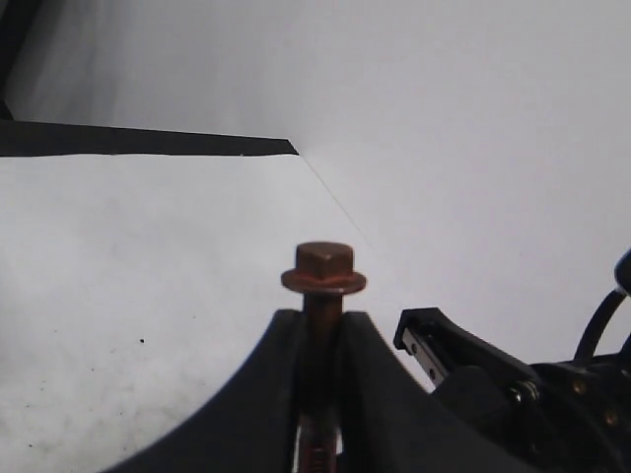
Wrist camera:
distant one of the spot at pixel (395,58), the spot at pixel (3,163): The spot at pixel (395,58).
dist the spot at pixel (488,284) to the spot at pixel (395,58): 0.364 m.
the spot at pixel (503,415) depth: 0.153 m.
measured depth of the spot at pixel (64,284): 0.418 m.
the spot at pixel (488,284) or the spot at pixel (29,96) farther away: The spot at pixel (29,96).
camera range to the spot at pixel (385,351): 0.095 m.
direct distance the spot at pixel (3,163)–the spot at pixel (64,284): 0.138 m.
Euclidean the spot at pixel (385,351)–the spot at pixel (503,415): 0.081 m.
